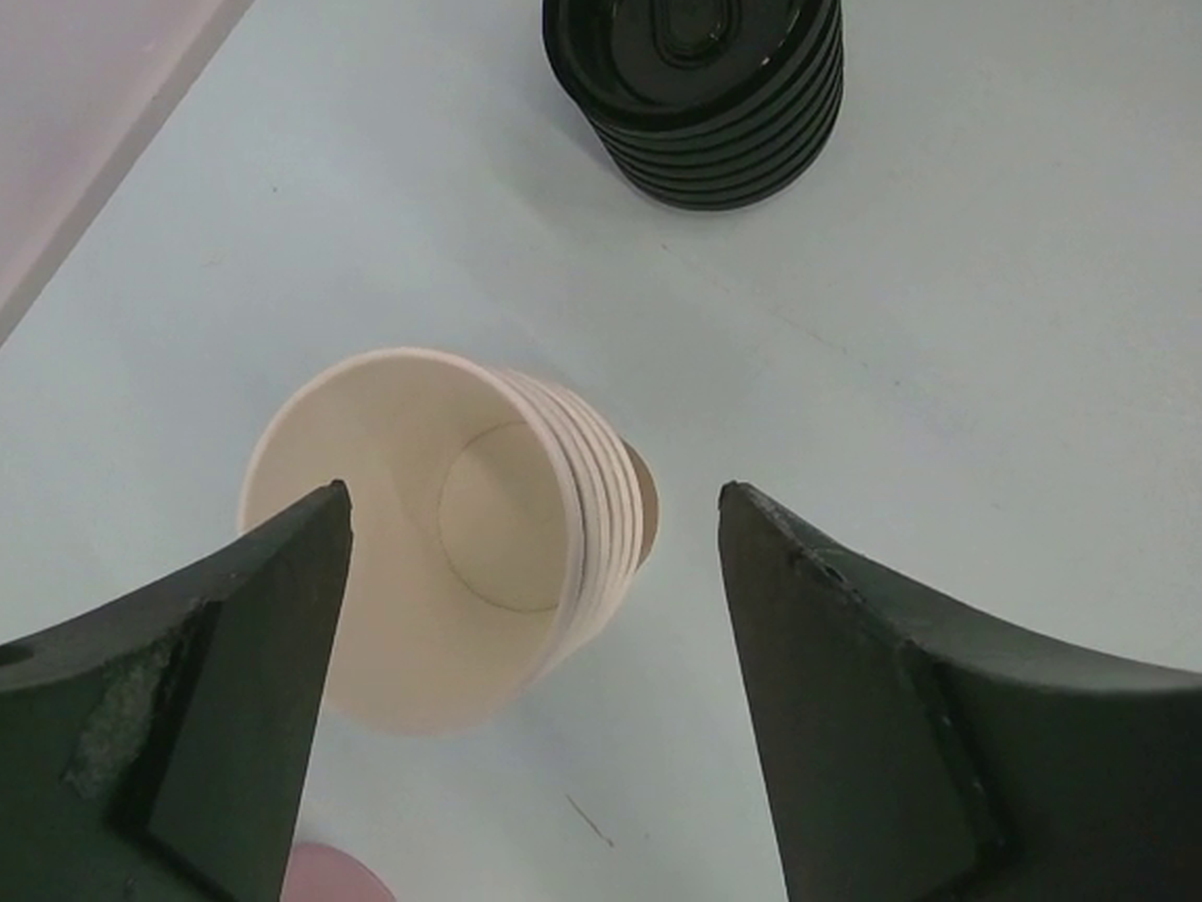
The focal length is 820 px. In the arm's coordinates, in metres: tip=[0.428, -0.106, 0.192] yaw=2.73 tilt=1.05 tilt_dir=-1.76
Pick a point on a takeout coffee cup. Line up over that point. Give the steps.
Takeout coffee cup: at (503, 506)
Going straight down, the gripper lands at: (599, 504)
Offset right in the picture ~ -0.051 m
Offset up in the picture ~ 0.000 m
Picture right, in the arm's axes = (cos(yaw), sin(yaw)) = (cos(2.73), sin(2.73)) = (-0.916, 0.400)
Picture up, in the arm's axes = (-sin(yaw), cos(yaw)) = (-0.400, -0.916)
Move = offset right * picture right + offset up * picture up = -0.051 * (-0.916, 0.400) + 0.000 * (-0.400, -0.916) = (0.047, -0.020) m
New position = tip + move = (0.428, -0.106) + (0.047, -0.020) = (0.475, -0.126) m
Length of the move = sqrt(0.047**2 + (-0.020)**2) = 0.051 m
Lined up before moving (within 0.02 m)? 0.051 >= 0.02, so no
